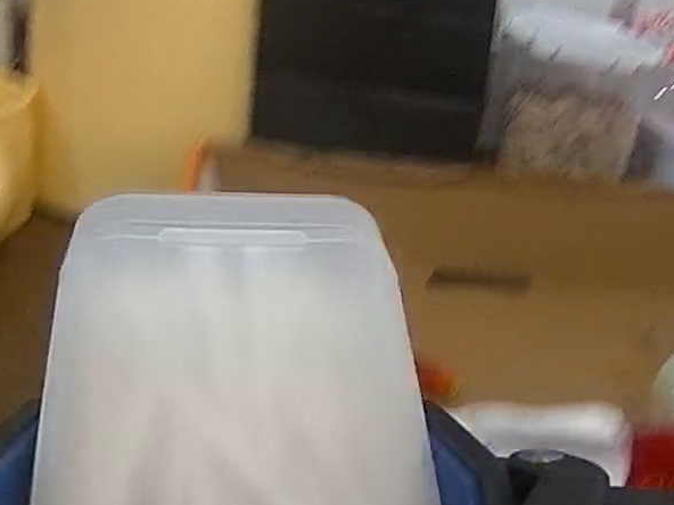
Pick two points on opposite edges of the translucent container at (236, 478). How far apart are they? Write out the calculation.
Physical span ≈ 5.7 cm
Edges: (40, 423), (424, 424)
Span in pixels = √((424 − 40)² + (424 − 423)²) = 384 px
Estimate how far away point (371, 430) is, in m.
0.12
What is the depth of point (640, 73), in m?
0.55
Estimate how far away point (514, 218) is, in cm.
45.1
